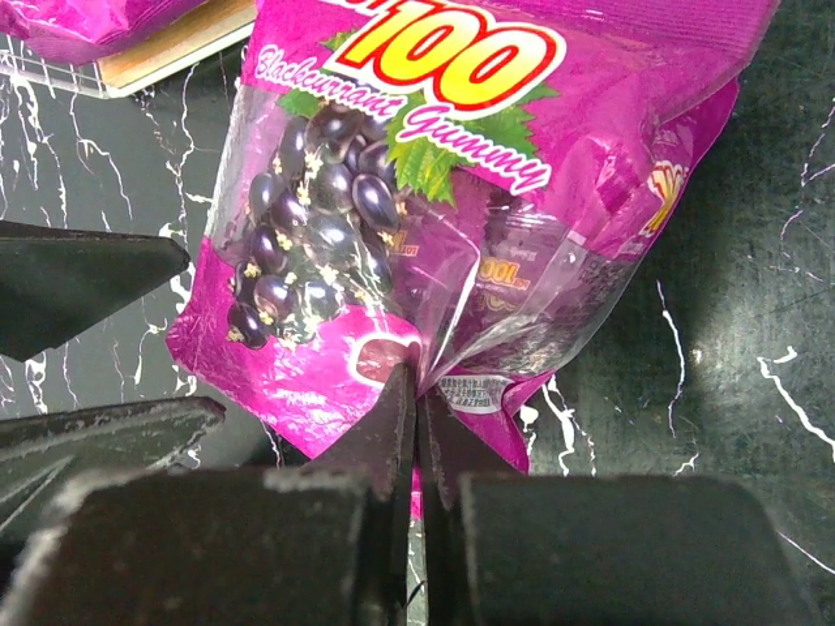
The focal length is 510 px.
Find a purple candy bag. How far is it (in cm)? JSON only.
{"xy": [453, 176], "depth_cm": 10.5}
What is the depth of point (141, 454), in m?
0.139
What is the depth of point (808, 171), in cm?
14.8
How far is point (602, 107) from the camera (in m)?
0.100
